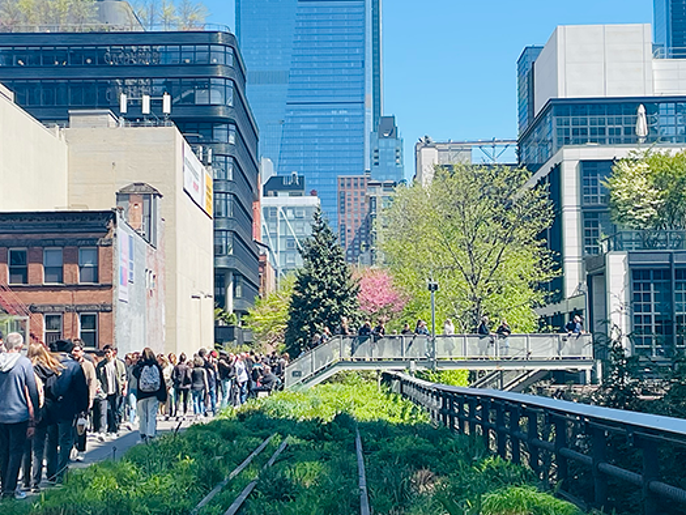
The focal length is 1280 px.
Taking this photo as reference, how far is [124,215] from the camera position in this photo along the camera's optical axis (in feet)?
196

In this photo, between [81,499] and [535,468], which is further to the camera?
[535,468]

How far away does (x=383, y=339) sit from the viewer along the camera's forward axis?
169 feet

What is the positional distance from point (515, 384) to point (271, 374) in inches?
421

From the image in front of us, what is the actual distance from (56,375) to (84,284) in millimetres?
41441

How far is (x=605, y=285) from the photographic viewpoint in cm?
6185

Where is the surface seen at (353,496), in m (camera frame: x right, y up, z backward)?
(0.10, -2.36, -12.64)

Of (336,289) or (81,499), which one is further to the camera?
(336,289)

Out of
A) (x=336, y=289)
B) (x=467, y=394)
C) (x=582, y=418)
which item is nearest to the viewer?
(x=582, y=418)

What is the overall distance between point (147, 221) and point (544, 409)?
54403 mm

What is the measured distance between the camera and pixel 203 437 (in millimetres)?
21114

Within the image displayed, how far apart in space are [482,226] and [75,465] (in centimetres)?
5847

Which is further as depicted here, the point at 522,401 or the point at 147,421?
the point at 147,421

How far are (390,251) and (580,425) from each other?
6652 cm

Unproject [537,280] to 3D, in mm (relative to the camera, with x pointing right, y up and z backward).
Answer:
(12113, -1424, -79839)

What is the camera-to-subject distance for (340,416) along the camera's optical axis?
25403 millimetres

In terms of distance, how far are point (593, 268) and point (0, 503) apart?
54786 millimetres

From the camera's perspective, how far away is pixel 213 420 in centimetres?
2709

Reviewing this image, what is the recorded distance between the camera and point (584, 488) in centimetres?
1252

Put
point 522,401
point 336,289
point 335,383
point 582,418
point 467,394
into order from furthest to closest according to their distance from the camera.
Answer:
point 336,289
point 335,383
point 467,394
point 522,401
point 582,418

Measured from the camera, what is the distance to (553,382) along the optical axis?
5515cm

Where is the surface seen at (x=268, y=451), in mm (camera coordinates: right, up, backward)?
(-1132, -2947, -19399)

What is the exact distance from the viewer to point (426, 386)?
27.4 metres
